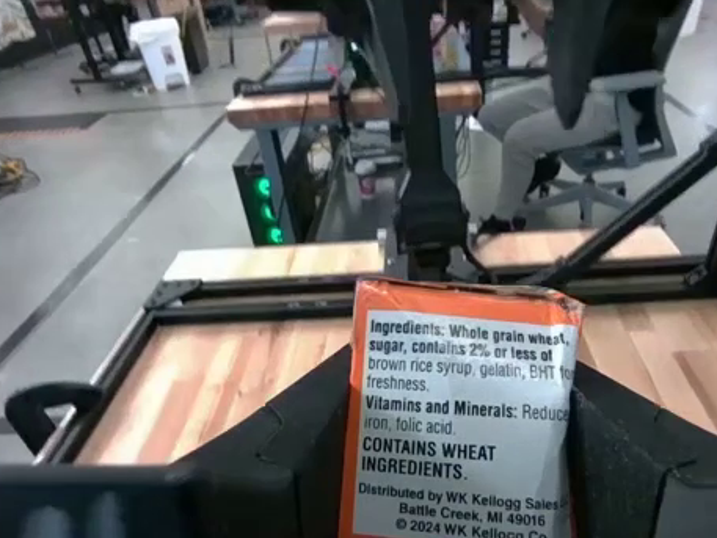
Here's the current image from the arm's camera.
Input: Give me the range from the camera to the point at 596,532. A rough figure will do.
Output: 7 cm
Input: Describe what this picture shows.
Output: A black gripper holds up a small package over a wooden tabletop in a workshop-like room, with another workbench and a seated person in the background.
Input: Let me know the depth of the chair seen at 629,130. A rough figure will do.
Output: 199 cm
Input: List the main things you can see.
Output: package, black gripper, wooden tables, office chair, seated person, green lights, white bin
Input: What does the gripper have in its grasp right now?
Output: It is holding a small orange-edged package with a printed white label.
Input: Estimate depth: the point at 435,367. A rough figure will do.
Output: 8 cm
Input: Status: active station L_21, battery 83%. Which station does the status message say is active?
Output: The active station is L_21.
Input: By how much does the camera's distance to the point at 77,57 exceed its distance to the point at 43,339? A rough figure will do.
Output: 426 cm
